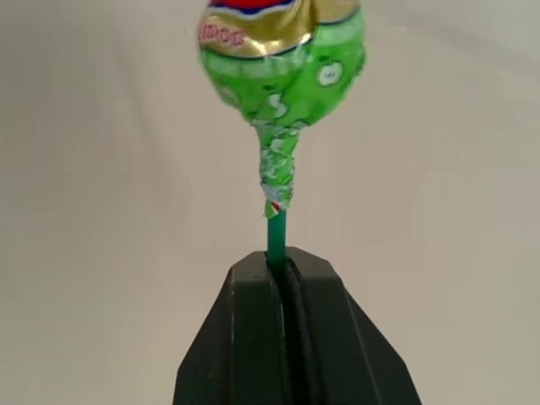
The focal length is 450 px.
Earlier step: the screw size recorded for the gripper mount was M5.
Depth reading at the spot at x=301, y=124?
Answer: The depth is 8.7 centimetres.
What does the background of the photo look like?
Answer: A plain, pale beige surface
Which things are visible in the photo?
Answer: A wrapped lollipop and dark gripper jaws
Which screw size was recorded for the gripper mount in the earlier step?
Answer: M5
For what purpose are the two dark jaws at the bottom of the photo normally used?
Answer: Gripping and holding objects
